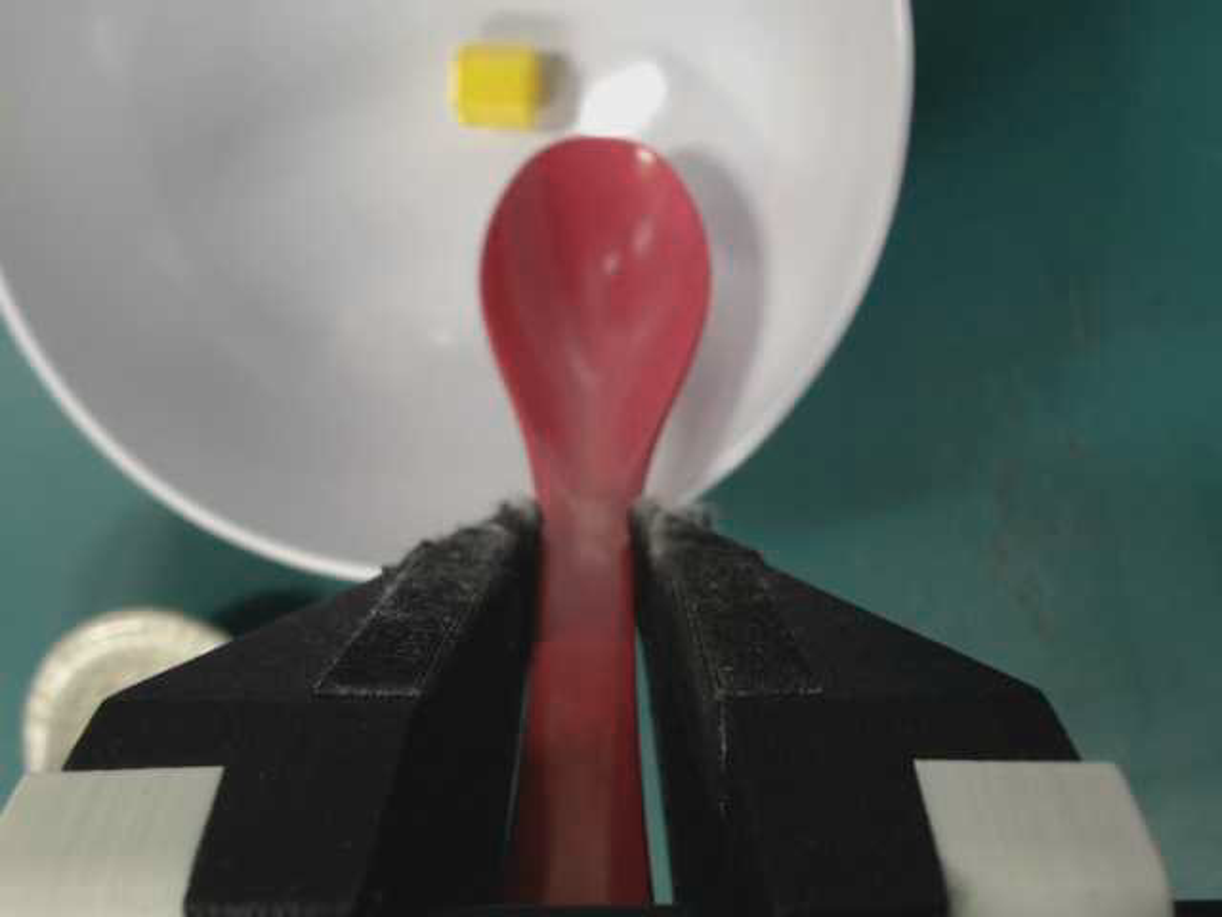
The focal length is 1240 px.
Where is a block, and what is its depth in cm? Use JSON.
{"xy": [495, 85], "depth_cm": 21.7}
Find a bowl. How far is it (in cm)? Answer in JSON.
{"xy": [249, 289], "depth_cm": 22.5}
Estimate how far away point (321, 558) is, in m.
0.198
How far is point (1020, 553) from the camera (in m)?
0.255
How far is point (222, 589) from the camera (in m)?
0.283
